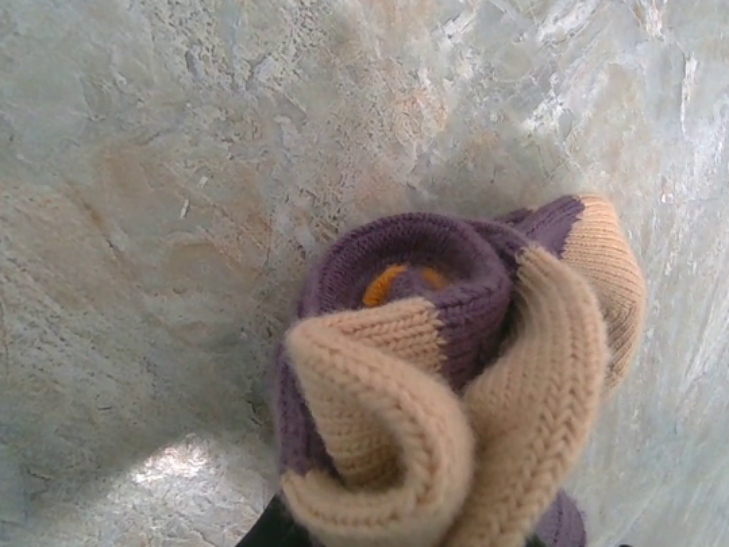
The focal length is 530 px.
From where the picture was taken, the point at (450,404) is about 0.064 meters away.
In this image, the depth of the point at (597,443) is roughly 0.194 meters.
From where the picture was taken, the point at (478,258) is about 0.085 meters away.
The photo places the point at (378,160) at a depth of 0.109 meters.
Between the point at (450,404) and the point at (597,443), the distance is 0.159 meters.
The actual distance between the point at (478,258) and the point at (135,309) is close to 0.057 meters.
